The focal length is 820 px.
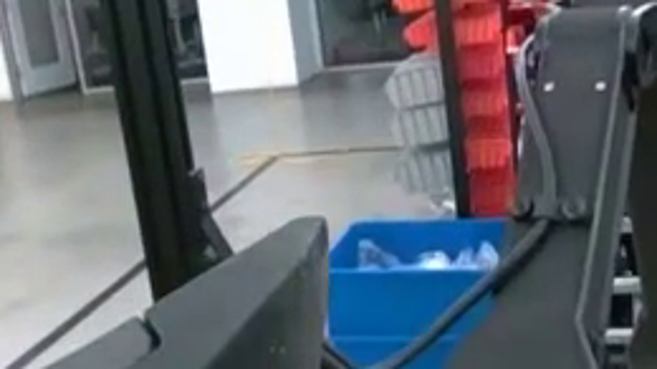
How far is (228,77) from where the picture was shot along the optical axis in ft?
20.439

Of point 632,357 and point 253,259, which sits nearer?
point 253,259

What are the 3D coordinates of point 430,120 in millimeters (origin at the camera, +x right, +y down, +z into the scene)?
(346, -217, 2718)

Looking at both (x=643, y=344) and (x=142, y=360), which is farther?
(x=643, y=344)

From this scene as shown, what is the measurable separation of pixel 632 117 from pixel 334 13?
18.918ft

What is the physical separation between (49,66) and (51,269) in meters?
3.132

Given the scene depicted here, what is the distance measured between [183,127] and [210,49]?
5.772 meters

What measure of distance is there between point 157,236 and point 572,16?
34.6 centimetres

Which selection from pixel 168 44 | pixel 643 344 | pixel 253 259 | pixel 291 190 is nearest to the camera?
pixel 253 259

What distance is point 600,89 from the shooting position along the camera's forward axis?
1.123ft

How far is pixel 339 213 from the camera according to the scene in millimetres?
3917

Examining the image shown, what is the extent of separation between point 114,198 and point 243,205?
37.54 inches

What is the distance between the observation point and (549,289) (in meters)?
0.314

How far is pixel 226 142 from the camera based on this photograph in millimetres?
5452

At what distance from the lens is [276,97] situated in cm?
635.4

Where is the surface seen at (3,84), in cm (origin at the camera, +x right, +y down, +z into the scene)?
(-237.4, -75.3, 632.8)

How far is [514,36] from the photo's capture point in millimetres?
2419

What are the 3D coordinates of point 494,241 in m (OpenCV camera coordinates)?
(0.515, 0.175, 2.519)

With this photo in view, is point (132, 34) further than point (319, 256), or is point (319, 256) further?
point (132, 34)

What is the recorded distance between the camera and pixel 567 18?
1.194 ft

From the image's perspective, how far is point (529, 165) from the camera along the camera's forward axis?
0.345 metres

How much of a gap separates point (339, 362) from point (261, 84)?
5661 millimetres

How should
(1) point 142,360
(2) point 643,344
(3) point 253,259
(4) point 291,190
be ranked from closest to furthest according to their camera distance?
1. (1) point 142,360
2. (3) point 253,259
3. (2) point 643,344
4. (4) point 291,190
